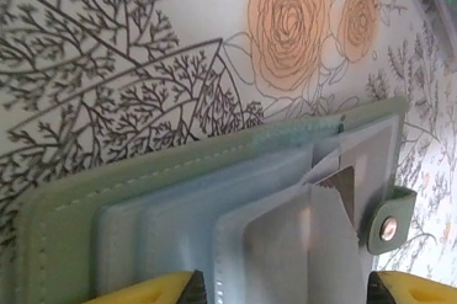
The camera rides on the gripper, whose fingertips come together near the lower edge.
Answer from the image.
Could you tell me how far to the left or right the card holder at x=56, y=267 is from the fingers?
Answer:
0.039 m to the left
